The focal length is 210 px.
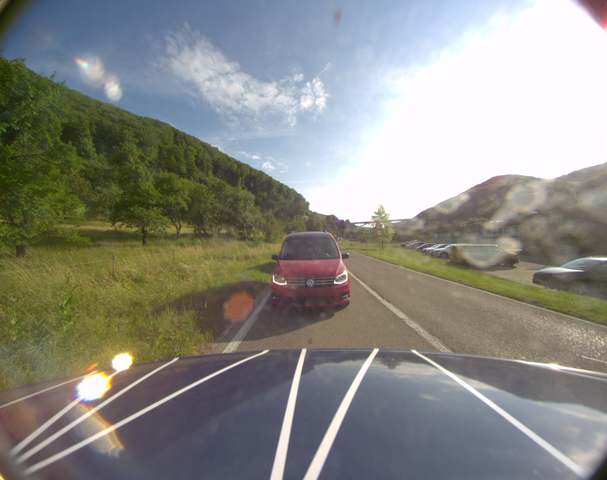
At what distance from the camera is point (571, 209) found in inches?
928

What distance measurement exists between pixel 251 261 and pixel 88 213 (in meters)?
32.6

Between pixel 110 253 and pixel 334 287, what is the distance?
17.4 meters

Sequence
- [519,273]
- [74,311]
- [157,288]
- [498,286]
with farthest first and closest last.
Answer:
[519,273]
[498,286]
[157,288]
[74,311]

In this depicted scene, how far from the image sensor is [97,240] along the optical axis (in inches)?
749

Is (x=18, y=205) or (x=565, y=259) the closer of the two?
(x=18, y=205)

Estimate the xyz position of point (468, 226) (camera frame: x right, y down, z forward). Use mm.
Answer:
(40220, -3779, 52164)

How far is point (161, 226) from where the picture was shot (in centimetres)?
1869

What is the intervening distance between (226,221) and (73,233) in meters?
16.8

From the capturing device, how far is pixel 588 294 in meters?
9.84

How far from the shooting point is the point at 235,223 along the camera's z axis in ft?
93.6

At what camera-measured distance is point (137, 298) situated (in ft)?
19.5

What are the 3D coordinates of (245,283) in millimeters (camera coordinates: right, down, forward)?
(-2094, 1464, 7533)

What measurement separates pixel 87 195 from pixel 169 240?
105 feet

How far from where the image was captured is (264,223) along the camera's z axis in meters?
32.2

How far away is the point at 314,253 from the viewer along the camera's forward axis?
5970mm

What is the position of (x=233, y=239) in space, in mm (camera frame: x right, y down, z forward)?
(-9936, -443, 29638)

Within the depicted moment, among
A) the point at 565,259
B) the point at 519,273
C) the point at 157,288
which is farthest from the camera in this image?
the point at 565,259

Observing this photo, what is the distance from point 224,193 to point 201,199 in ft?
15.7

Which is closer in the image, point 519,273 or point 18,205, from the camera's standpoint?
point 18,205

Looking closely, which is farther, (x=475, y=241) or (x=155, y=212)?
(x=475, y=241)

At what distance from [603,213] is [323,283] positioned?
33.9 m

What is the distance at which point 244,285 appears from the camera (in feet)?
23.4
